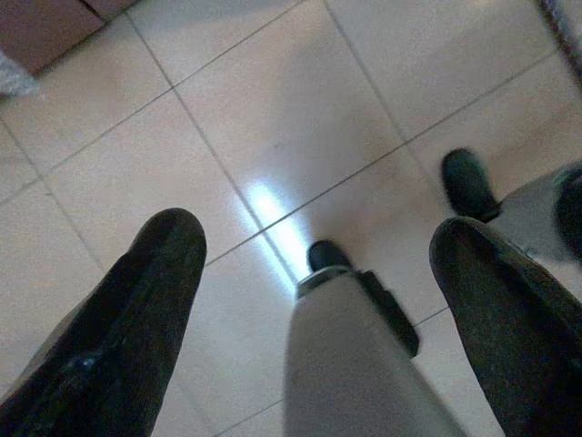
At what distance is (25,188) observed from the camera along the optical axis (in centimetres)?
66.4

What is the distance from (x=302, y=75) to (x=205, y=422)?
66.6cm

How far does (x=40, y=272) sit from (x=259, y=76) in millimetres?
540

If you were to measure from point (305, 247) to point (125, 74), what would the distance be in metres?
0.431

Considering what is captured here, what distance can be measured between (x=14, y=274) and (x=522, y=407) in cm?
83.8

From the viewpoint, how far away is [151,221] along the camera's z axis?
9.2cm

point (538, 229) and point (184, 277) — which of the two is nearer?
point (184, 277)

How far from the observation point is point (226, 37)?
0.610m

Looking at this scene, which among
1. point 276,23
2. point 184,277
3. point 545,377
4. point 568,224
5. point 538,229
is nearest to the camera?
point 545,377

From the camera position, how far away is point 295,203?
2.114 ft

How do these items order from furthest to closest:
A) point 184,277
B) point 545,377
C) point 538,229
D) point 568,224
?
point 538,229 → point 568,224 → point 184,277 → point 545,377

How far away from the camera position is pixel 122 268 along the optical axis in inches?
2.81

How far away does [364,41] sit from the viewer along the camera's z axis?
601 mm

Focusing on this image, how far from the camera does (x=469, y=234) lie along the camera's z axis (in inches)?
3.47

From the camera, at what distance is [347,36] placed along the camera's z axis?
23.67 inches

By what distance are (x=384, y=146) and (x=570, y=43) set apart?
34.5cm

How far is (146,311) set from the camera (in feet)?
0.212

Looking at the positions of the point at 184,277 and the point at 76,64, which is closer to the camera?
the point at 184,277

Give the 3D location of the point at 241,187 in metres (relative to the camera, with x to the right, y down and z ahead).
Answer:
(-0.087, -0.060, 0.645)

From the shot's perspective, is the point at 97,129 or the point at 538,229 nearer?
the point at 538,229

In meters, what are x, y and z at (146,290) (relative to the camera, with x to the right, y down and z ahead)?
(-0.026, 0.013, 0.066)

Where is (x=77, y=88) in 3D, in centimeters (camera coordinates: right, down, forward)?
(-36.9, -23.1, 63.0)

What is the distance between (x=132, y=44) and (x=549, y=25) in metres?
0.693
